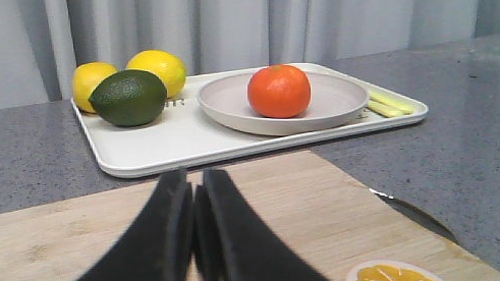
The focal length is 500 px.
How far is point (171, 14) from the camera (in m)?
0.73
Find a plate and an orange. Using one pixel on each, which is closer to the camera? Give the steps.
Plate: at (338, 99), depth ≈ 62.0 cm
Orange: at (279, 88), depth ≈ 54.1 cm
Depths: 54.1 < 62.0
Closer: orange
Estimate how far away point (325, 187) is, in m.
0.40
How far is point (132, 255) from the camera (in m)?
0.08
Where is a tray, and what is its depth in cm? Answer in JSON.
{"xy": [184, 138], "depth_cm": 53.1}
